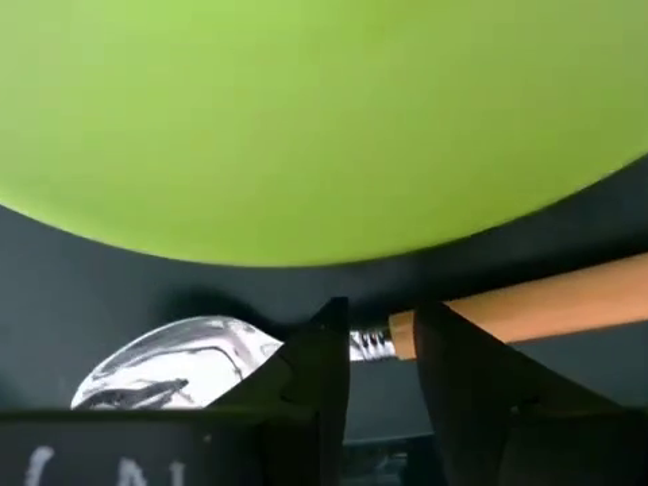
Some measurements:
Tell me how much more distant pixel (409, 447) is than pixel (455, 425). roughly 2.6 inches
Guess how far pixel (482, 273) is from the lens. roughly 4.8 inches
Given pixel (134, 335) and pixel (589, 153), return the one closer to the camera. pixel (589, 153)
